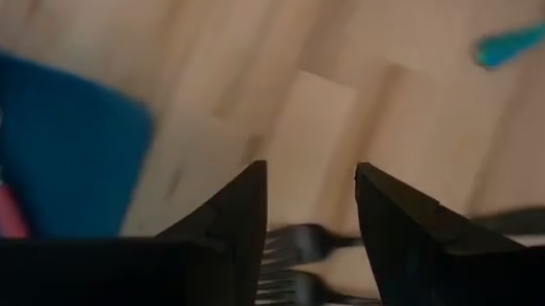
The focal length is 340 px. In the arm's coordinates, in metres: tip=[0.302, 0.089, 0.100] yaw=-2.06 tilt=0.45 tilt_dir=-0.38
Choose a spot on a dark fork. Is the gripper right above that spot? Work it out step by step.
Dark fork: at (297, 288)
Where the gripper would land: (313, 168)
Gap right in the picture ≈ -0.011 m
Gap up in the picture ≈ -0.076 m
Picture right, in the arm's axes = (cos(yaw), sin(yaw)) = (cos(-2.06), sin(-2.06)) = (-0.470, -0.883)
Picture up, in the arm's axes = (-sin(yaw), cos(yaw)) = (0.883, -0.470)
Move = gap right · picture right + gap up · picture up = -0.011 · (-0.470, -0.883) + (-0.076) · (0.883, -0.470) = (-0.062, 0.045) m
Target = tip + move = (0.302, 0.089) + (-0.062, 0.045) = (0.240, 0.134) m
Distance to move = √((-0.062)² + 0.045²) = 0.077 m
Lined up (within 0.02 m)? 0.077 ≥ 0.02, so no
